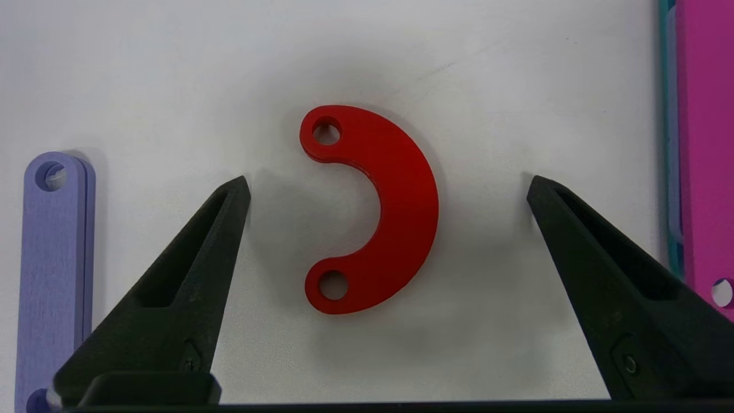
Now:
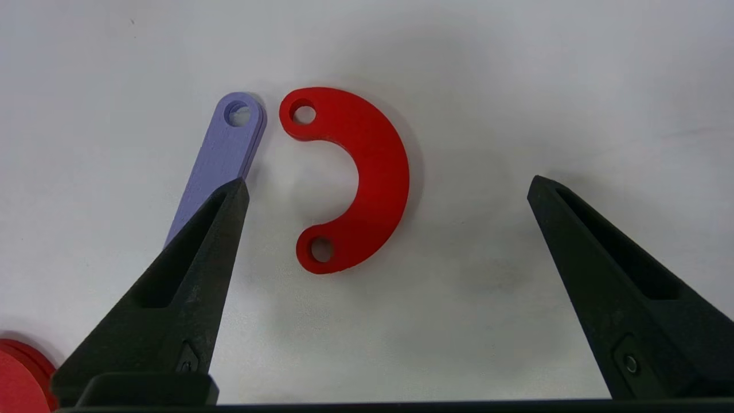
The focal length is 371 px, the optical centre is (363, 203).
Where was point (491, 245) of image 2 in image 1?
[291, 239]
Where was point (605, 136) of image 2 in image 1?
[368, 96]
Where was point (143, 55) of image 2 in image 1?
out of view
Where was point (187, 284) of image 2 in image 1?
on the gripper
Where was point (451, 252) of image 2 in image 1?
[253, 260]
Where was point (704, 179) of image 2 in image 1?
[467, 108]
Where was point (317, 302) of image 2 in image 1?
hidden
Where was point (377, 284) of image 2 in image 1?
hidden
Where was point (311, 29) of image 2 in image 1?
[44, 78]
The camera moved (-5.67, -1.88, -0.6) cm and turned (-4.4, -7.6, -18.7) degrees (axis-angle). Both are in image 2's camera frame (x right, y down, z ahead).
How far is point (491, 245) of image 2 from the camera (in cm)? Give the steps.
Match in image 1: (291, 239)
Lens distortion: small
With the camera's turn undone = (291, 239) rotated by (4.4, 7.6, 18.7) degrees = (337, 194)
Parallax in x = 337 - 491 = -154 px
Pixels from centre = 337 - 363 = -26 px
Depth = (focal length × move right - pixels from centre × move ahead) / parallax = (371 × (-5.67) - (-26) × (-0.6)) / (-154) = (-2103.57 - 15.6) / (-154) = -2119.17 / (-154) = 13.8 cm
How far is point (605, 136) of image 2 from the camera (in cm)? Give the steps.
Match in image 1: (368, 96)
Lens distortion: small
With the camera's turn undone = (368, 96) rotated by (4.4, 7.6, 18.7) degrees = (458, 79)
Parallax in x = 458 - 605 = -147 px
Pixels from centre = 458 - 363 = 95 px
Depth = (focal length × move right - pixels from centre × move ahead) / parallax = (371 × (-5.67) - 95 × (-0.6)) / (-147) = (-2103.57 - (-57)) / (-147) = -2046.57 / (-147) = 13.9 cm
